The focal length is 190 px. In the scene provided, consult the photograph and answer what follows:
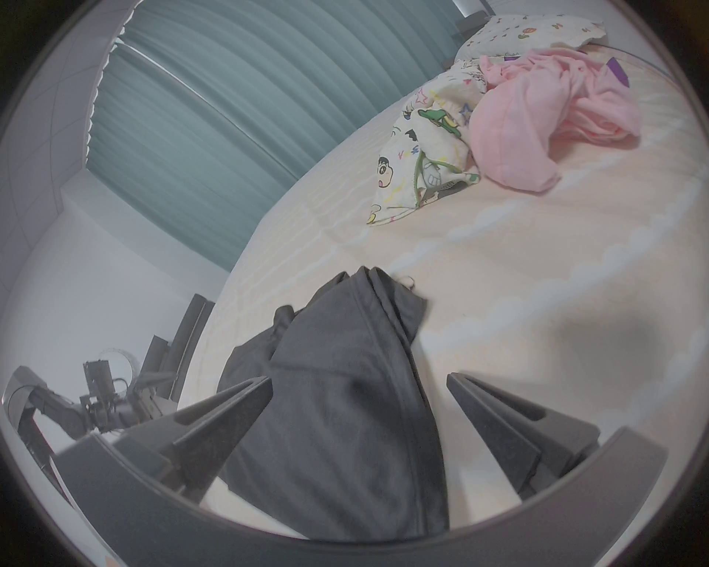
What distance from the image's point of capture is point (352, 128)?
44.00 inches

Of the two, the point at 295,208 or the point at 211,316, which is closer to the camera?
the point at 295,208

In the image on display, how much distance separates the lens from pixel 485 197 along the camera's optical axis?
0.140 meters

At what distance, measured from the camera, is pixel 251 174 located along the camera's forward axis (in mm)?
1353

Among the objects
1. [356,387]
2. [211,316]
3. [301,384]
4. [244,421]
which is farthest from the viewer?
[211,316]

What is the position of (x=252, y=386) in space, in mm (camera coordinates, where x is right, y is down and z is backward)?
(-46, 47, -75)

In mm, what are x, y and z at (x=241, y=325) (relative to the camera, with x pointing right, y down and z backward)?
(-248, 92, -382)

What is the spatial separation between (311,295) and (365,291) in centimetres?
12.2

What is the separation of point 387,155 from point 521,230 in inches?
6.85

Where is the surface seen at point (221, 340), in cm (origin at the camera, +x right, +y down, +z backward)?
(-36.9, 15.7, -45.5)

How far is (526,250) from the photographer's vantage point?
0.099 metres

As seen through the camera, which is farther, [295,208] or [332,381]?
[295,208]

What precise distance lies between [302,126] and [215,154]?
30.70 inches

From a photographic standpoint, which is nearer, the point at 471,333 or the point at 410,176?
the point at 471,333

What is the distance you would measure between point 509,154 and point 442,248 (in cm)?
9.4

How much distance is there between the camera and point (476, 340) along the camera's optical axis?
0.320ft

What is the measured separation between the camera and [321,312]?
157 millimetres

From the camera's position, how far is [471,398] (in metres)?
0.066

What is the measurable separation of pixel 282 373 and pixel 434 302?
147mm

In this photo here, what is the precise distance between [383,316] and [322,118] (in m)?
1.508

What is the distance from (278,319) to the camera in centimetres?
21.4

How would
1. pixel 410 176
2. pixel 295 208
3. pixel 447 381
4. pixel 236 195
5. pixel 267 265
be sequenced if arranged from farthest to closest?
pixel 236 195
pixel 295 208
pixel 267 265
pixel 410 176
pixel 447 381

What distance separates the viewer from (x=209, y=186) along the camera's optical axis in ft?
4.551
